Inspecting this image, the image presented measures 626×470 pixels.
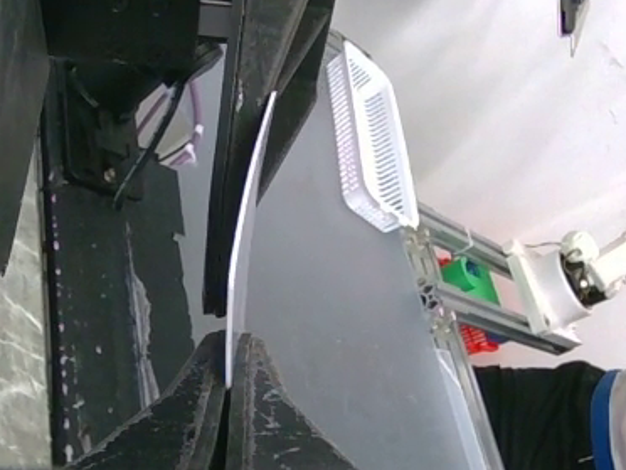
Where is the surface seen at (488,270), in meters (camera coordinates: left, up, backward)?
(-0.250, -0.051, -1.054)

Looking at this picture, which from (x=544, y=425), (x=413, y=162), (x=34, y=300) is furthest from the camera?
(x=413, y=162)

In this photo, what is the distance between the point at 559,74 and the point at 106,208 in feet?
4.411

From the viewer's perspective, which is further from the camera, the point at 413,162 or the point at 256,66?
the point at 413,162

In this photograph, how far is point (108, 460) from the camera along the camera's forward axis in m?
0.080

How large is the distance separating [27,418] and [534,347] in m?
0.858

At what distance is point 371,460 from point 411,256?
1.070 feet

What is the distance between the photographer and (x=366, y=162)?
0.883 metres

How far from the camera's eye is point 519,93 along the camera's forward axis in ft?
5.489

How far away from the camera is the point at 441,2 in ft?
4.395

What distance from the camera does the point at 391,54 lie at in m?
1.435

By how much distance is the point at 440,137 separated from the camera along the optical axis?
174.6cm

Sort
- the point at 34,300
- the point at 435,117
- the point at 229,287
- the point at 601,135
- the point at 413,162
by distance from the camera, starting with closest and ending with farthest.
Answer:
the point at 229,287
the point at 34,300
the point at 435,117
the point at 413,162
the point at 601,135

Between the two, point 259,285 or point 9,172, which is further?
point 259,285

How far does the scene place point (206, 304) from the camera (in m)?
0.141

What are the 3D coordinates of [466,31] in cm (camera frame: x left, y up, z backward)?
(-29.2, 38.8, -142.6)

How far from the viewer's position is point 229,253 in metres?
0.137

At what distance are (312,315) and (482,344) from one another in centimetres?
42.9

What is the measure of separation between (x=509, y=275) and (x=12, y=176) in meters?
1.023

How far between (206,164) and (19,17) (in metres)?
0.525

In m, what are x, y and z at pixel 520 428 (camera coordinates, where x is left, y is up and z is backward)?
(-0.308, -0.289, -1.088)

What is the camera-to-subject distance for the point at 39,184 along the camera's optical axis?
0.509 metres

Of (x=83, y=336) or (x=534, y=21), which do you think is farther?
(x=534, y=21)
